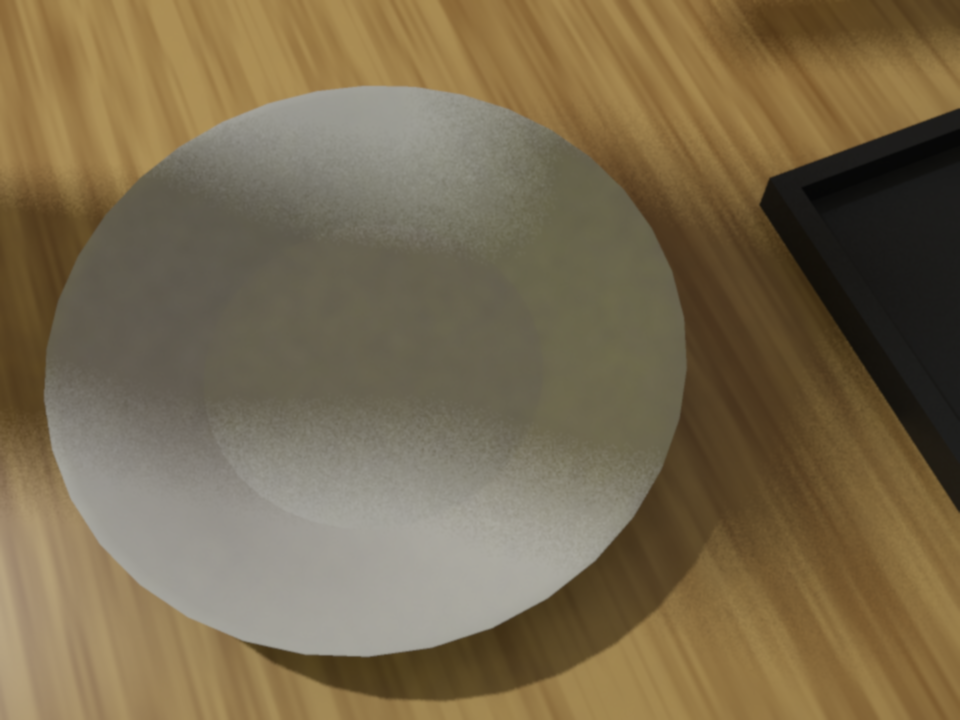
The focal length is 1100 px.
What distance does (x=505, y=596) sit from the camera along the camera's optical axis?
0.254 m

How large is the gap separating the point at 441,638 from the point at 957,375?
15.9 centimetres

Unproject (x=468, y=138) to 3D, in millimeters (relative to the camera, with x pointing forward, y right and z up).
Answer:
(318, -3, 64)

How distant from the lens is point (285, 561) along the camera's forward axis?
0.269m

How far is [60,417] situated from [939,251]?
0.245 meters

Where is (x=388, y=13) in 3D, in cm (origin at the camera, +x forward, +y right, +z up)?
(36.4, -3.0, 11.5)

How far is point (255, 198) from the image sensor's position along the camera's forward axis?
0.316 m

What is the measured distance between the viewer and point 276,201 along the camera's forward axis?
31.8 cm

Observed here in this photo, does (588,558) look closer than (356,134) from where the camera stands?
Yes

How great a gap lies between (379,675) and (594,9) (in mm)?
225

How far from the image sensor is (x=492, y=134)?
316 millimetres

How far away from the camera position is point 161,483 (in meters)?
0.276

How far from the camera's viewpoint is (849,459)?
29.1 centimetres

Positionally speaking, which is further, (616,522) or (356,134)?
(356,134)

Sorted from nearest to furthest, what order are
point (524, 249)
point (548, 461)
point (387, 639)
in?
point (387, 639) < point (548, 461) < point (524, 249)

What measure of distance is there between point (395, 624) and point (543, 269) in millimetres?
110

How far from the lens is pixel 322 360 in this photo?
30.1 centimetres

